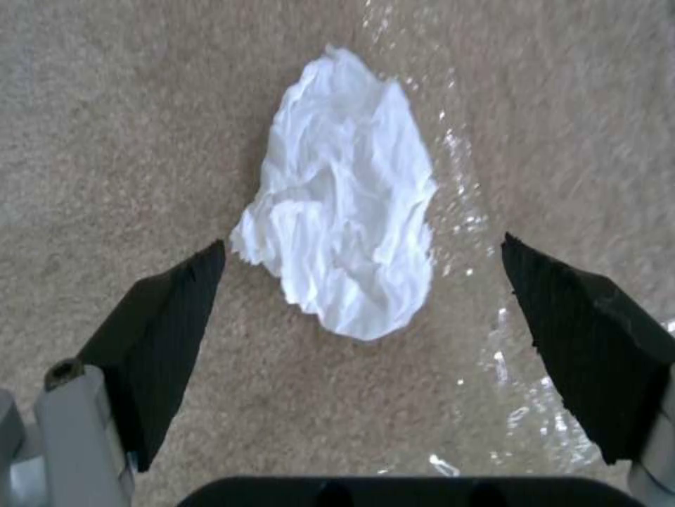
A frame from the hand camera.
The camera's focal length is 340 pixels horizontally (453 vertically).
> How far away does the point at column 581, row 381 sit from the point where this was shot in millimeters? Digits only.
89
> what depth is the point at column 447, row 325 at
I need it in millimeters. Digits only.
199
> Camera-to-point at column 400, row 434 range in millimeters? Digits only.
197
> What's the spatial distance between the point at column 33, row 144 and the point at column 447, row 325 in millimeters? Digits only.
230
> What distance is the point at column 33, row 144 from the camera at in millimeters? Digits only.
170
